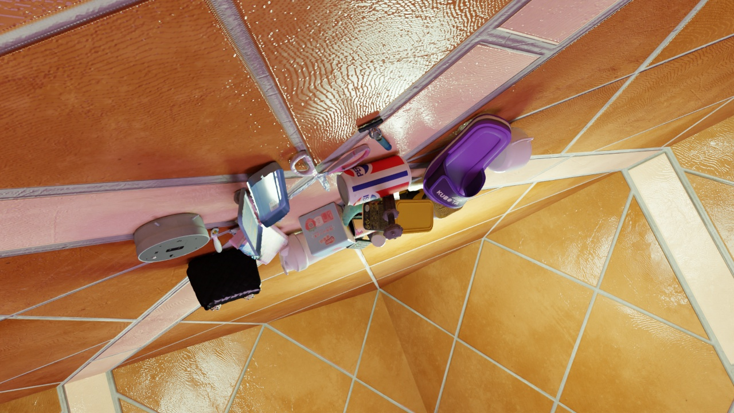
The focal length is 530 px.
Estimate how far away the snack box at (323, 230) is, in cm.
121.2
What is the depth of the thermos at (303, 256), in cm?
133.1
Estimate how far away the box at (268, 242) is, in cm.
113.3
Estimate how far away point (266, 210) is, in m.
0.883
